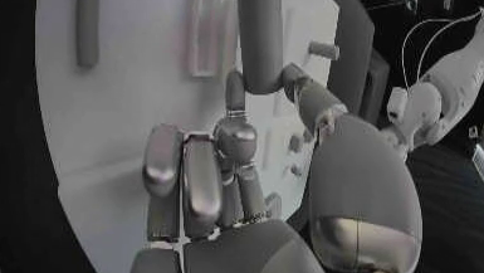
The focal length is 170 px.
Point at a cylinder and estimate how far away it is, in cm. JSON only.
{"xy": [260, 23], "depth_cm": 10.8}
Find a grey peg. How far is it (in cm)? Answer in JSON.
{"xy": [326, 50], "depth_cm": 21.3}
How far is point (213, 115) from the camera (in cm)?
15.3
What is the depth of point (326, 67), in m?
0.300
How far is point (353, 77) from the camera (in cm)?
47.6
